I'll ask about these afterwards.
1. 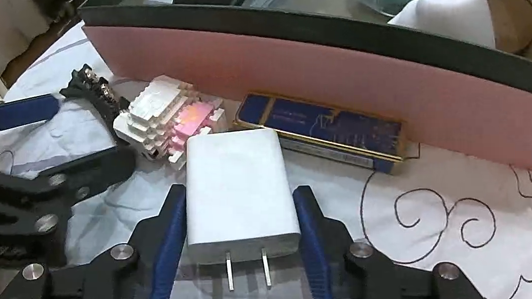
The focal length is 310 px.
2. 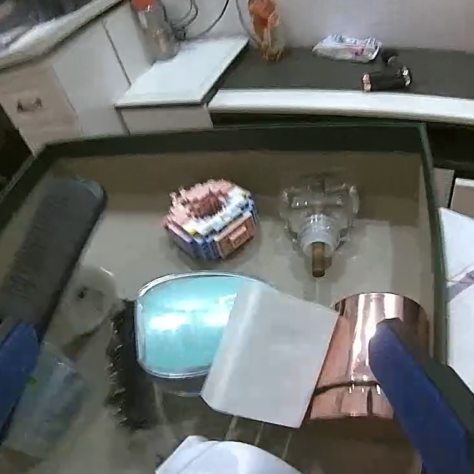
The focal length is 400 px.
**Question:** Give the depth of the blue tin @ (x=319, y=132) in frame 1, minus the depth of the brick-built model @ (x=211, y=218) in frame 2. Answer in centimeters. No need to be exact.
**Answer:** -11 centimeters

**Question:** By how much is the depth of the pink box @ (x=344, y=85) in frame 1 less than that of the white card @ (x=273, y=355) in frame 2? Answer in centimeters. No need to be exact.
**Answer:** 2 centimeters

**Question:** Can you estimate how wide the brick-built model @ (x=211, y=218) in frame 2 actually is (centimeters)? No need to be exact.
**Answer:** approx. 6 centimeters

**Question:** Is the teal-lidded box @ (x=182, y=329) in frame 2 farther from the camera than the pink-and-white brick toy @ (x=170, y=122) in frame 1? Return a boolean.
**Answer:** true

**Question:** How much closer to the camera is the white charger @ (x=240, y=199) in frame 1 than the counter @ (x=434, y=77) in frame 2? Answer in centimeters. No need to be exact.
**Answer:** 75 centimeters

